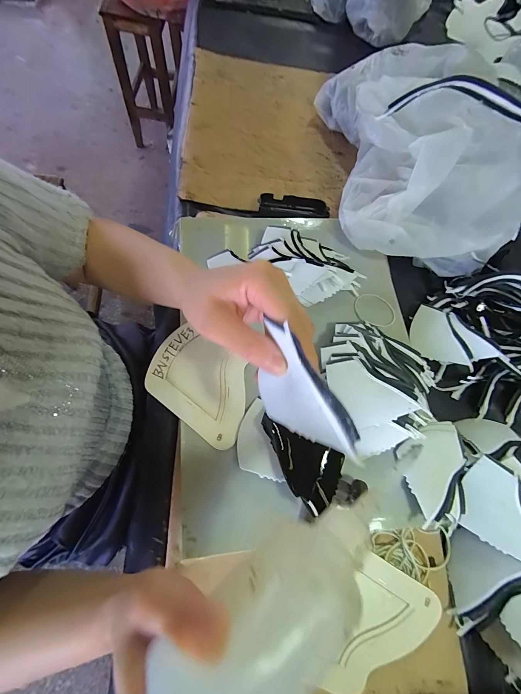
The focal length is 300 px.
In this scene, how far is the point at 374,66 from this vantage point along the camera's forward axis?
1.686 feet

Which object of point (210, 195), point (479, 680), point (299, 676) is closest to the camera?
point (299, 676)

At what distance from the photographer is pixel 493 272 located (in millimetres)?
424

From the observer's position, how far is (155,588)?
0.162 m

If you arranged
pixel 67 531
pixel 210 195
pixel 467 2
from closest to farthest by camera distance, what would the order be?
1. pixel 67 531
2. pixel 210 195
3. pixel 467 2

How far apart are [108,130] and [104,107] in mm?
128

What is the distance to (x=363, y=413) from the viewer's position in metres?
0.308

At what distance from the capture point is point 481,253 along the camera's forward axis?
0.394 metres

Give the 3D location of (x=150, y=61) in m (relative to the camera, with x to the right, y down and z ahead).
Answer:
(-0.508, -1.324, 1.371)

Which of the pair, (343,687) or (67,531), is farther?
(67,531)

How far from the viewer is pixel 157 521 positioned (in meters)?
0.314

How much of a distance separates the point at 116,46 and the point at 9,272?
58.98 inches

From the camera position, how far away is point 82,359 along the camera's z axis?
252mm

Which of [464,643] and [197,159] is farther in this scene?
[197,159]

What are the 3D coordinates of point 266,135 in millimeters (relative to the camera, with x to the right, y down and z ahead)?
(12, -399, 559)

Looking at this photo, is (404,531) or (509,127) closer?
(404,531)

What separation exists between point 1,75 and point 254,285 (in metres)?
2.469

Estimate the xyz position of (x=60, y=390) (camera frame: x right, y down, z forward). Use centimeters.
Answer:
(-15.8, 3.5, 23.4)

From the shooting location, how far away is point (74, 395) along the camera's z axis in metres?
0.246

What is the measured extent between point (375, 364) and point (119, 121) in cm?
189.7

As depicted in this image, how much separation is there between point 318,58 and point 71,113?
1585 millimetres

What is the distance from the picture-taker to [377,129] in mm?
402

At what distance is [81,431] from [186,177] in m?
0.424
